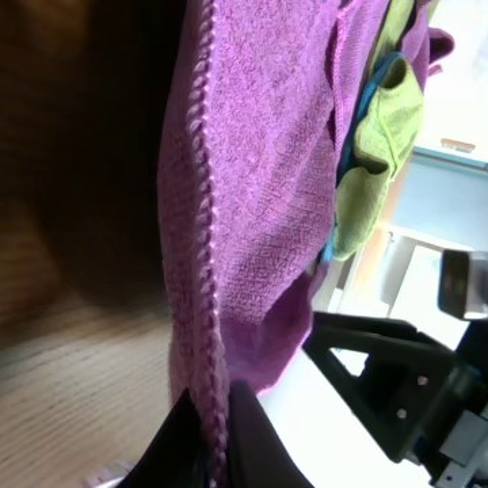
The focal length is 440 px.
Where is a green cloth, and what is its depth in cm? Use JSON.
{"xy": [388, 129], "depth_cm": 48.0}
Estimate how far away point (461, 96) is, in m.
1.28
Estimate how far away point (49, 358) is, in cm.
12.6
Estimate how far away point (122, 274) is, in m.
0.15
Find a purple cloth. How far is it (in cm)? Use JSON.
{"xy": [273, 54], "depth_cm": 16.0}
